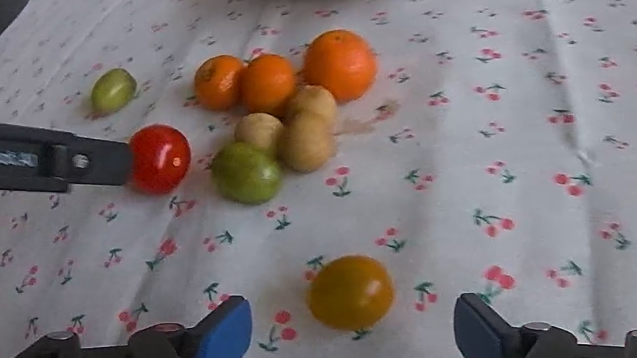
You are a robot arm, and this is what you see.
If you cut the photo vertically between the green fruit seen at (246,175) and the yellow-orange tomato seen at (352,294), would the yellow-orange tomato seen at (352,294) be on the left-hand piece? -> no
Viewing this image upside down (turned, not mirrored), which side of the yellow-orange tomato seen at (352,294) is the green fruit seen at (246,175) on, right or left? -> right
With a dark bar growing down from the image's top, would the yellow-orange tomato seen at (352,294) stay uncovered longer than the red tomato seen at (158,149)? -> yes
